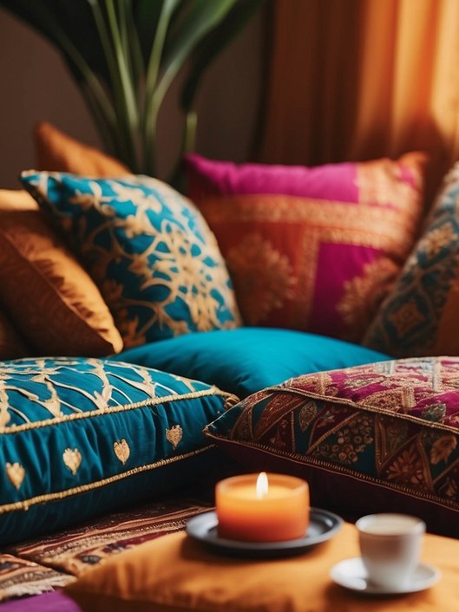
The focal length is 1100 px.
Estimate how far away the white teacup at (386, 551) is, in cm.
98.0
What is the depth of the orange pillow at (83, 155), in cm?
225.8
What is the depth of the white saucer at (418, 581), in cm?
101.2
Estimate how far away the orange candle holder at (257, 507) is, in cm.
108.8
